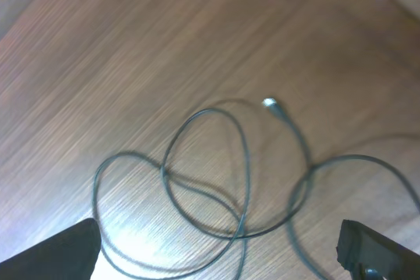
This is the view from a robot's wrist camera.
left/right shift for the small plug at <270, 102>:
right: 49 mm
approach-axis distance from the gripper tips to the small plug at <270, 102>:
188 mm
